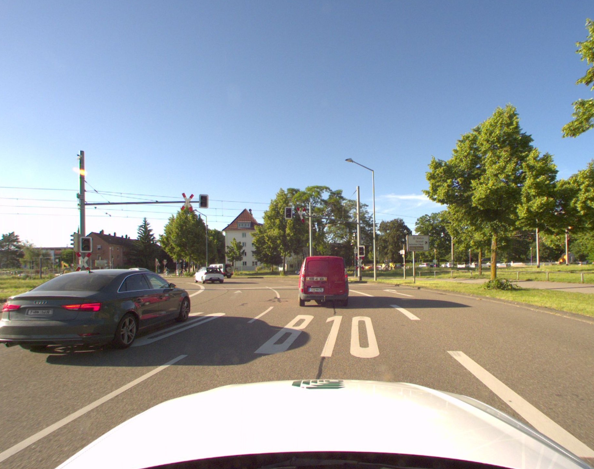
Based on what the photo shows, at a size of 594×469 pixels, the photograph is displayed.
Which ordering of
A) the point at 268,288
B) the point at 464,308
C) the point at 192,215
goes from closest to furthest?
the point at 464,308 < the point at 268,288 < the point at 192,215

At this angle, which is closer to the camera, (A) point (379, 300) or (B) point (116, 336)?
(B) point (116, 336)

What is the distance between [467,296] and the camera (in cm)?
1361

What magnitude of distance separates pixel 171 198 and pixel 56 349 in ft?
65.2

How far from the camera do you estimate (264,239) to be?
43900 mm

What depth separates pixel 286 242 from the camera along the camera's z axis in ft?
134

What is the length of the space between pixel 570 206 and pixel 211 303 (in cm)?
1554

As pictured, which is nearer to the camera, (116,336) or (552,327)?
(116,336)

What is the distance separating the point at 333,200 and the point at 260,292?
97.9ft

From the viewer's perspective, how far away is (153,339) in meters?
6.19

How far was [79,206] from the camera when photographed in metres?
20.8

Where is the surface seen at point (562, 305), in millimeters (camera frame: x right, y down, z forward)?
(8270, 2183, 9208)

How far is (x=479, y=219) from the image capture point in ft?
55.8

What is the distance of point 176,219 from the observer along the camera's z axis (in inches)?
2025

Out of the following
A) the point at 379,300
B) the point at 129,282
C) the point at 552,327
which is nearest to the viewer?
the point at 129,282

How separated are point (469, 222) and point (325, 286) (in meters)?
11.8

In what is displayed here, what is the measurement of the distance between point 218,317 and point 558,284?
1857 cm

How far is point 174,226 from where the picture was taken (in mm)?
50581

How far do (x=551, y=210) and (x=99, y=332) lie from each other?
61.2 ft

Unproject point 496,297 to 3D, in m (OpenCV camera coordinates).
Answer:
(8.05, 2.50, 12.09)

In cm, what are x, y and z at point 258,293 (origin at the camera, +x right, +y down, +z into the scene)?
(-195, 302, 1598)

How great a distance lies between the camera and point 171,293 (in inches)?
299

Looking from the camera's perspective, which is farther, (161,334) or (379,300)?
(379,300)
